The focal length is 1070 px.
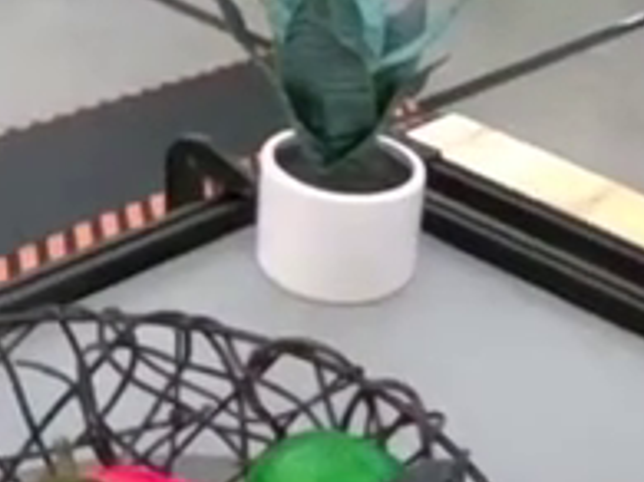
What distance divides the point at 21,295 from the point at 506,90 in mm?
2839

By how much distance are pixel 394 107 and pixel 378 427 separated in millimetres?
264

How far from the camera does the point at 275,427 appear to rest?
0.450 metres

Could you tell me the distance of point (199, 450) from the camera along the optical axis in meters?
0.472

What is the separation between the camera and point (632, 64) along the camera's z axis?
11.911ft

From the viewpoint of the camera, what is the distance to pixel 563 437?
22.47 inches

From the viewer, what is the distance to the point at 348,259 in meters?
0.659

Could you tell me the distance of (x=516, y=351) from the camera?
0.637m

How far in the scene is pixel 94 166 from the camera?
2660 millimetres

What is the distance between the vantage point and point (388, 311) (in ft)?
2.182

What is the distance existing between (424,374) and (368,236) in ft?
0.304

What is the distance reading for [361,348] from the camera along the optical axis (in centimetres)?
63.3

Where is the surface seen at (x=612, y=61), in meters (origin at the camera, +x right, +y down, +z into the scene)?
(0.999, -0.629, 3.645)

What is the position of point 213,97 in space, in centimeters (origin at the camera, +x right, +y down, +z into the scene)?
(-26.5, -37.6, 304.6)

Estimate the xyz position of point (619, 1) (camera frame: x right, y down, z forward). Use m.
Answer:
(1.175, -0.960, 4.197)

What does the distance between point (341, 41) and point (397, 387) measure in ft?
0.773

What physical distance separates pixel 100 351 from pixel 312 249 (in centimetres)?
22.4

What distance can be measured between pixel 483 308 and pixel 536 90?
2789 mm
